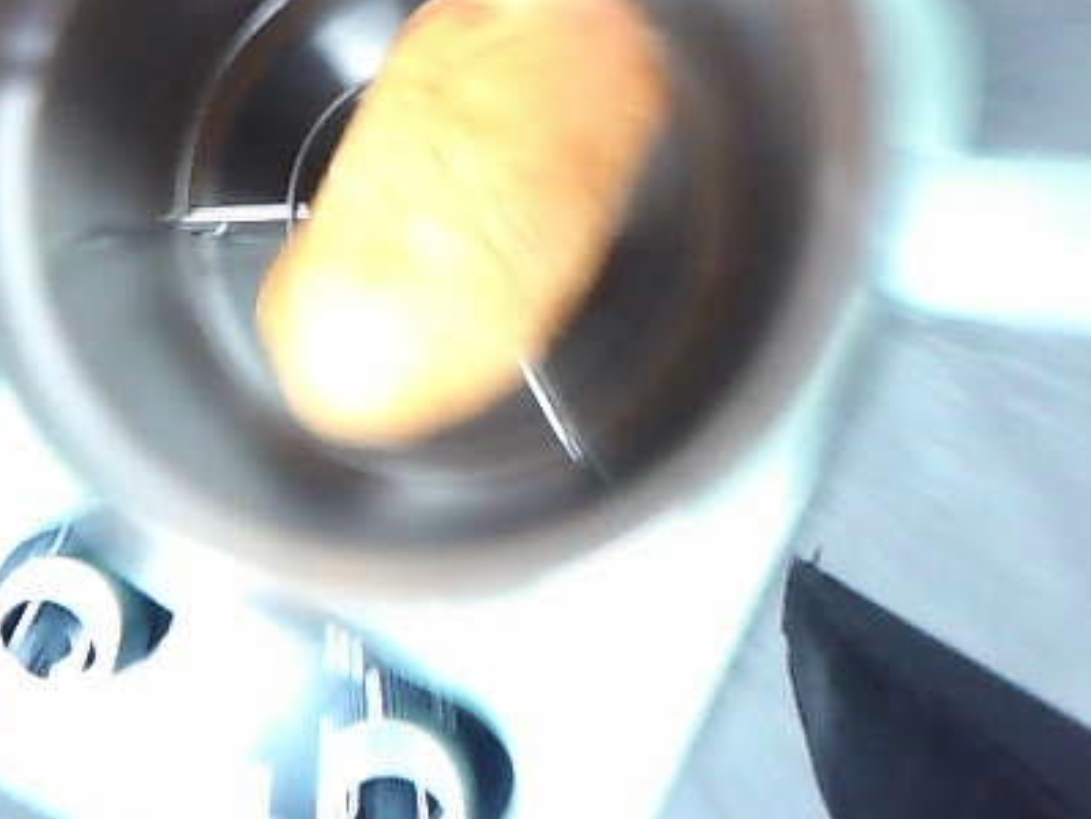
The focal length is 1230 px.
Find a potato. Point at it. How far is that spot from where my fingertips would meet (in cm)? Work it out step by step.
Where the fingertips would meet: at (396, 610), depth ≈ 12.3 cm
Potato: at (454, 244), depth ≈ 20.3 cm
Forward = object depth - fingertip depth = 20.3 - 12.3 = 8.0 cm
Right of the fingertips ≈ 1.0 cm
Down from the fingertips ≈ -4.1 cm
Total distance = √(forward² + right² + down²) = √(8.0² + 1.0² + (-4.1)²) = 9.0 cm
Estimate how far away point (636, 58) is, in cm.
21.2
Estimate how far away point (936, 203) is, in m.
0.210
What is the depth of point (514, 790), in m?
0.286
